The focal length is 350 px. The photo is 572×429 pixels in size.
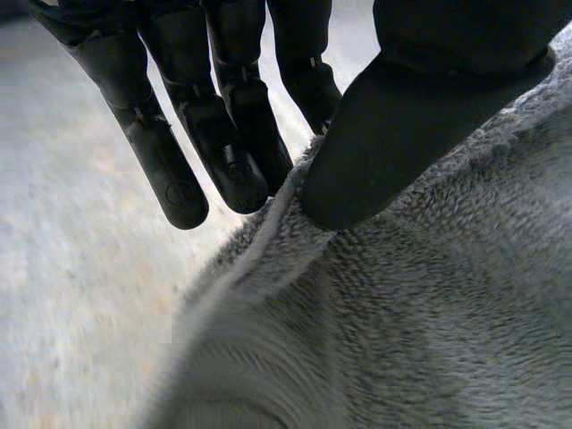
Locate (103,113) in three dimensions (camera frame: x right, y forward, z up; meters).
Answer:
(-0.441, 0.837, 0.249)

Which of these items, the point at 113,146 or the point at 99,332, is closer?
the point at 99,332

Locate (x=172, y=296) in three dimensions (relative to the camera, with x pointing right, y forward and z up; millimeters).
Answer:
(-186, 573, -129)

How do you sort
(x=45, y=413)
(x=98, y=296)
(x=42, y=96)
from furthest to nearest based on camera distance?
(x=42, y=96) > (x=98, y=296) > (x=45, y=413)

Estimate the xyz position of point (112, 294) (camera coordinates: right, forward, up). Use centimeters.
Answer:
(-28.6, 57.1, -12.6)

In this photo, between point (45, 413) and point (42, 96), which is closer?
point (45, 413)

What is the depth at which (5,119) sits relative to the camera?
0.814 metres

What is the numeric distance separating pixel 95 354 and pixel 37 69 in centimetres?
81.6

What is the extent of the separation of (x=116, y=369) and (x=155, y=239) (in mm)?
226

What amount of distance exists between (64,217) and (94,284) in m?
0.170

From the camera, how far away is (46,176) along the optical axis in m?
0.719

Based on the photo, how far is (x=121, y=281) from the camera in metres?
0.585

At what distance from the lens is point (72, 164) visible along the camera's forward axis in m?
0.740

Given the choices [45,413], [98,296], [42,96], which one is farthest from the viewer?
[42,96]

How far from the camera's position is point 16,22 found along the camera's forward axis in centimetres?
104.0

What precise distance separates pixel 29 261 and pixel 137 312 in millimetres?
231

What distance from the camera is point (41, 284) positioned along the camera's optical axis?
583mm

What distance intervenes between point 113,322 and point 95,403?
11.3 centimetres

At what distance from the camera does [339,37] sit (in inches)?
40.83

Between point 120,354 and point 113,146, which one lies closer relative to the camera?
point 120,354

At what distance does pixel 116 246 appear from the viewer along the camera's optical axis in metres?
0.626

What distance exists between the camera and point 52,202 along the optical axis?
2.236 feet

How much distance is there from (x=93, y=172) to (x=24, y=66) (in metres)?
0.469
